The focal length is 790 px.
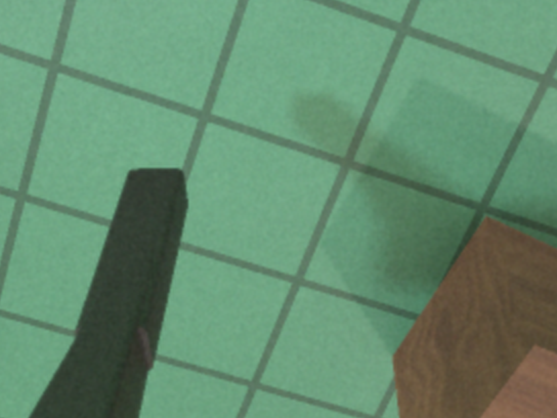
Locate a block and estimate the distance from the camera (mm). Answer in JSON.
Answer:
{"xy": [543, 406], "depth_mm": 157}

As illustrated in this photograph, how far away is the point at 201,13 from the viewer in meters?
0.170

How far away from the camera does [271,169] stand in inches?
7.41

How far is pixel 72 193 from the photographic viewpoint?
194 millimetres

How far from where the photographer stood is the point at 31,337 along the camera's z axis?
216 mm
